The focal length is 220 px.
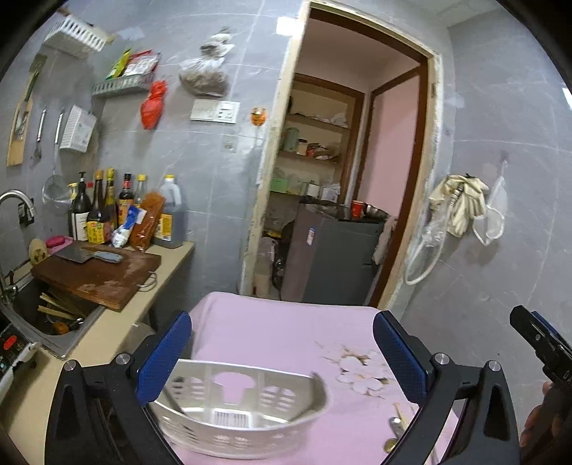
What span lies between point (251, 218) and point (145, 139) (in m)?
0.533

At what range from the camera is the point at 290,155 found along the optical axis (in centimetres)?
200.2

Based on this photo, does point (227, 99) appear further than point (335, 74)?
No

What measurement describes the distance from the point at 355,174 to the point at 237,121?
152.5 cm

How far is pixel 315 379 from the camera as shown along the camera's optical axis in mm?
195

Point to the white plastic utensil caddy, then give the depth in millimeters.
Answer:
[247, 408], 235 millimeters

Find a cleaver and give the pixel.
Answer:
(88, 256)

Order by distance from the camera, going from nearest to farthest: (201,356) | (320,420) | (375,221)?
(320,420) < (201,356) < (375,221)

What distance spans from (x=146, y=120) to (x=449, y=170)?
1307mm

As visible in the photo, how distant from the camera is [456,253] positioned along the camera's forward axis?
0.735m

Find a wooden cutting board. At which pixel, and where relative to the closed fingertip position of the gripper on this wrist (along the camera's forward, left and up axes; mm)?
(97,275), offset (264, 454, -30)

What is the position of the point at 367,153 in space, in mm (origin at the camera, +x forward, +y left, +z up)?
(1742, -761, 857)

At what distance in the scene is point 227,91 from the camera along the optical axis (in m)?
0.627

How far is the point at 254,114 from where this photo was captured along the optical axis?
660 millimetres

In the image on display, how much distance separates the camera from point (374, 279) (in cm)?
139.8

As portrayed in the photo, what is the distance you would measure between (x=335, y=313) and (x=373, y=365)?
0.180 m

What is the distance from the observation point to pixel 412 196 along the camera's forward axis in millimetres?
904

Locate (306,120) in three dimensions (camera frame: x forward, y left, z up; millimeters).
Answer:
(1861, -233, 1239)

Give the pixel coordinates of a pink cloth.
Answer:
[272,329]

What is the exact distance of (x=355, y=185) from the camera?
1.910 meters

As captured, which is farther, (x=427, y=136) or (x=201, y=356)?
(x=427, y=136)

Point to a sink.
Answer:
[39, 315]
